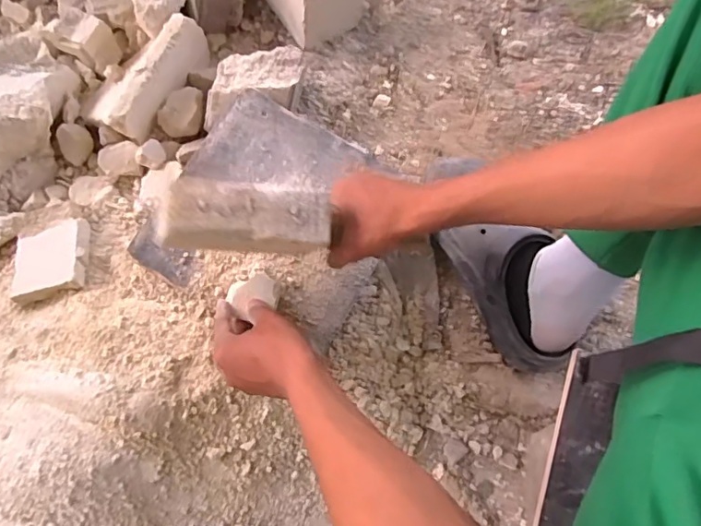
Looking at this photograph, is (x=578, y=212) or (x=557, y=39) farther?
(x=557, y=39)

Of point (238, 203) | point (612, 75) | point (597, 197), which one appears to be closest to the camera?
point (597, 197)

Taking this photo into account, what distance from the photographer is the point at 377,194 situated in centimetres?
47.5

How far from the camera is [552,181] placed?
383 mm

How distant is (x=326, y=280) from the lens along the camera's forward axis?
1.918 feet

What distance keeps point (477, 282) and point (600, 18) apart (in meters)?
0.456

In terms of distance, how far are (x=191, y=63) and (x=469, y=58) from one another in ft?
1.252

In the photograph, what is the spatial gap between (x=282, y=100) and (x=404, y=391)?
370 mm

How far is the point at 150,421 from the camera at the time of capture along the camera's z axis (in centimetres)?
49.5

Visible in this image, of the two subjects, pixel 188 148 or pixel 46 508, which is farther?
pixel 188 148

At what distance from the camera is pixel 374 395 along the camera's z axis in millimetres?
591

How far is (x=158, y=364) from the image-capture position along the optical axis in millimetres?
515

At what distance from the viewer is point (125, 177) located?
652 millimetres

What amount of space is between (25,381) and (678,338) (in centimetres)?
57.4

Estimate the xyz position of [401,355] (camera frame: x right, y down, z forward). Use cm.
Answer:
(5.9, 10.8, 62.1)

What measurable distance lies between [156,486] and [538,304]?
0.420 m

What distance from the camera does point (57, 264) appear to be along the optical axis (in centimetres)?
55.9

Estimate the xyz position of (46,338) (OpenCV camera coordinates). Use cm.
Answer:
(-31.2, 7.7, 53.4)

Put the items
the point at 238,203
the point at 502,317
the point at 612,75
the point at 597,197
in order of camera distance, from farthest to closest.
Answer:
the point at 612,75, the point at 502,317, the point at 238,203, the point at 597,197

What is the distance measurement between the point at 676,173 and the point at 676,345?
0.391 ft

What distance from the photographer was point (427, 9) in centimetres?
76.7

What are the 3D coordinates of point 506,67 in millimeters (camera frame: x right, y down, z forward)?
(218, -273, 754)
